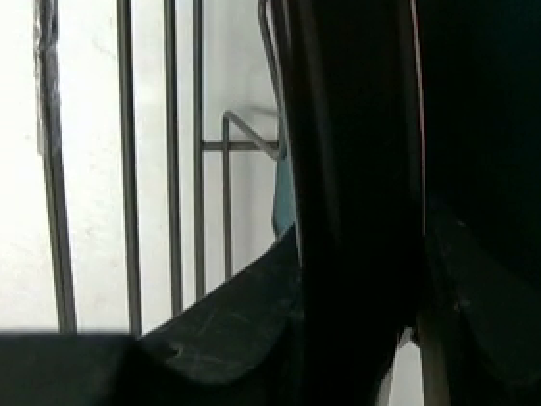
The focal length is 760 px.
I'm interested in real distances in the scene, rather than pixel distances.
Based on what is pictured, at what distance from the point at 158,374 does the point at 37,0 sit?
25.5cm

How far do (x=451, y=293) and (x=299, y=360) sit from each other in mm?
22

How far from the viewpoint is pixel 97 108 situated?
29.1cm

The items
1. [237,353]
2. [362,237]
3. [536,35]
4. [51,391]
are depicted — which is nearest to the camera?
[51,391]

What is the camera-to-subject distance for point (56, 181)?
0.980ft

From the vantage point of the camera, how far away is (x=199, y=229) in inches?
12.15

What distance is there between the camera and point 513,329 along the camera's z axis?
0.078 metres

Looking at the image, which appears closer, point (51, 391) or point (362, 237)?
point (51, 391)

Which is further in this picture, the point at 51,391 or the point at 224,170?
the point at 224,170

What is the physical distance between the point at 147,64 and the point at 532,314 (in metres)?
0.226

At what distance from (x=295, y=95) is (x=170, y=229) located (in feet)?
0.719

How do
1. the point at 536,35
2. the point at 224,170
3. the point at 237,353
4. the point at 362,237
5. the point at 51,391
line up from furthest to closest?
the point at 224,170 > the point at 536,35 > the point at 362,237 > the point at 237,353 > the point at 51,391

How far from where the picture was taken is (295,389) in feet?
0.253

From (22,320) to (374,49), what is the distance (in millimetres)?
249

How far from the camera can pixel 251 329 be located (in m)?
0.082

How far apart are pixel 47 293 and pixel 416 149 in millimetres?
225

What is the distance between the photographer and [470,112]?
18.1cm

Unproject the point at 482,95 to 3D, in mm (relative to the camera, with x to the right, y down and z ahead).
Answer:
(51, -26, 176)

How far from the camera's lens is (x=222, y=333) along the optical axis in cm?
8.1

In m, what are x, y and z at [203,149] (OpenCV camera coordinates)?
(-0.025, -0.021, 0.297)

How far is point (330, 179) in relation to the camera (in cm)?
9.7

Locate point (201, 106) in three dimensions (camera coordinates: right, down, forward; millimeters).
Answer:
(-26, -37, 291)
